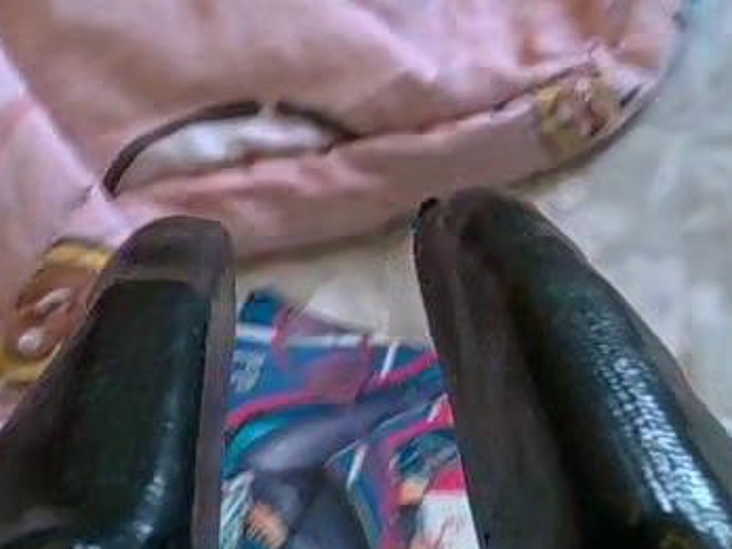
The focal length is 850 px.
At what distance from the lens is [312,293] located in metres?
0.416

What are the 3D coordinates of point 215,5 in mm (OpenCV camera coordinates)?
(-82, -145, 437)

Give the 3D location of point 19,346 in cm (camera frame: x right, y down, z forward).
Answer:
(-14.9, 3.0, 35.6)

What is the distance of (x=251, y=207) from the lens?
0.412 meters

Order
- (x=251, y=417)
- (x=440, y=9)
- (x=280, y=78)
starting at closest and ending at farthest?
(x=251, y=417) → (x=280, y=78) → (x=440, y=9)

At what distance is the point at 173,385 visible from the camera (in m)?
0.064

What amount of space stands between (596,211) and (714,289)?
0.234ft

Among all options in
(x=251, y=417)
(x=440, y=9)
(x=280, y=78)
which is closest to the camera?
(x=251, y=417)

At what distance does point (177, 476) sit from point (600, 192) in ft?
1.459

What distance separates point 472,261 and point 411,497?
0.287 meters

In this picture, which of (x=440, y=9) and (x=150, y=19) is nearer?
(x=150, y=19)

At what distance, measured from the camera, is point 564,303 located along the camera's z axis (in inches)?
2.80

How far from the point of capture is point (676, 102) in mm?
526

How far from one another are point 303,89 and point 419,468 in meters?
0.196

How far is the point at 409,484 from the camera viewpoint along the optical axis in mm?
359

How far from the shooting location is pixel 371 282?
425 mm

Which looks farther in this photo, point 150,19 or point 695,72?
point 695,72

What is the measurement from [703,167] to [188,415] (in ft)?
1.595

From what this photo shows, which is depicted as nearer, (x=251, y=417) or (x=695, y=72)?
(x=251, y=417)

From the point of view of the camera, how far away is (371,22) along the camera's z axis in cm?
45.1

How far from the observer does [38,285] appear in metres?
0.365

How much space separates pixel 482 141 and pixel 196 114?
0.150 meters

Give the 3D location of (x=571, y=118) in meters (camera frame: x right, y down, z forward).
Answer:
(0.112, -0.086, 0.465)
